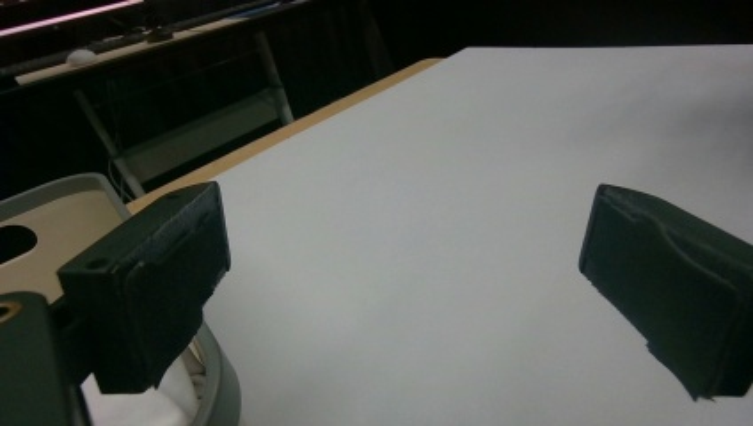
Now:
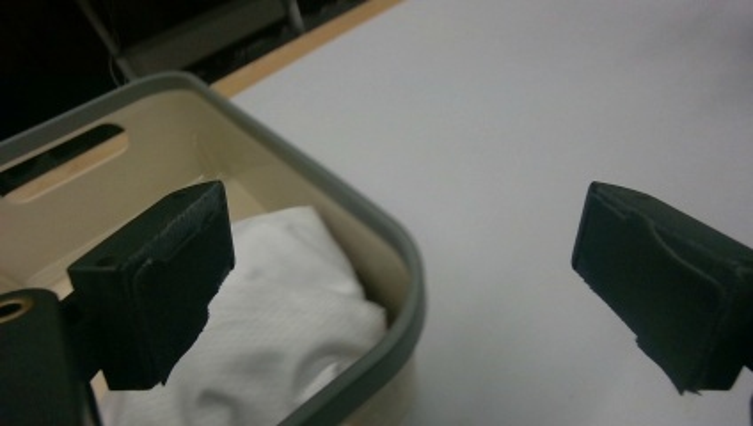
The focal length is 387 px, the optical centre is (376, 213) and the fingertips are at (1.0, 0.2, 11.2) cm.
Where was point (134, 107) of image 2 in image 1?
[44, 208]
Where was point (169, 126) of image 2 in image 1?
[84, 227]
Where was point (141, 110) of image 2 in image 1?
[51, 212]
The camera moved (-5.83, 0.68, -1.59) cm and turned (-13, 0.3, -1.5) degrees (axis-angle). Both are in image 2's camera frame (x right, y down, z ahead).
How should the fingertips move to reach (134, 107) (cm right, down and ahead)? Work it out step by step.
In image 1: (44, 208)
Lens distortion: small
With the camera's turn undone = (44, 208) rotated by (13, -0.3, 1.5) degrees = (31, 109)
Parallax in x = 31 - 134 = -103 px
Pixels from centre = 31 - 376 = -345 px
Depth = (focal length × move right - pixels from centre × move ahead) / parallax = (387 × (-5.83) - (-345) × (-1.59)) / (-103) = (-2256.21 - 548.55) / (-103) = -2804.76 / (-103) = 27.2 cm
Right of the camera ≈ -17.2 cm
Down from the camera ≈ -7.6 cm
From the fingertips = (right, down, depth) - fingertips = (-17.2, -7.6, 27.2) - (1.0, 0.2, 11.2) = (-18.2, -7.8, 16.0) cm
Between the fingers? no
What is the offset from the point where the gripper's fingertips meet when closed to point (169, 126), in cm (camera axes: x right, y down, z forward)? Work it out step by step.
In image 1: (84, 227)
Lens distortion: small
With the camera's turn undone = (84, 227) rotated by (13, -0.3, 1.5) degrees = (76, 130)
Parallax in x = 76 - 169 = -93 px
Pixels from centre = 76 - 376 = -300 px
Depth = (focal length × move right - pixels from centre × move ahead) / parallax = (387 × (-5.83) - (-300) × (-1.59)) / (-93) = (-2256.21 - 477) / (-93) = -2733.21 / (-93) = 29.4 cm
Right of the camera = (x - centre x) × depth / focal length = (169 - 376) × 29.4 / 387 = -15.7 cm
Down from the camera = (y - centre y) × depth / focal length = (126 - 213) × 29.4 / 387 = -6.6 cm
From the fingertips = (right, down, depth) - fingertips = (-15.7, -6.6, 29.4) - (1.0, 0.2, 11.2) = (-16.7, -6.8, 18.2) cm
Between the fingers? no
